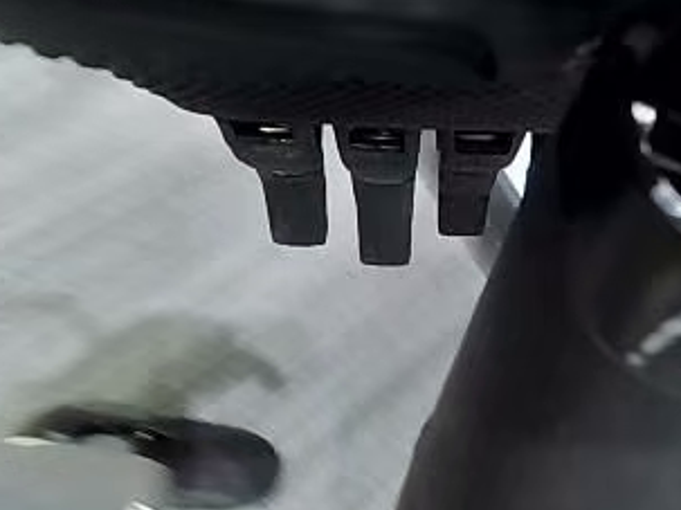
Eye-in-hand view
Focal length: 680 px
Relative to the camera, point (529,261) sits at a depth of 78 millimetres.
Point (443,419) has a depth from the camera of 95 millimetres.
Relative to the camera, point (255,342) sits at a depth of 650 millimetres.
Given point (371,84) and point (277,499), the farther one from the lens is point (277,499).
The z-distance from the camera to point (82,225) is 620 millimetres.
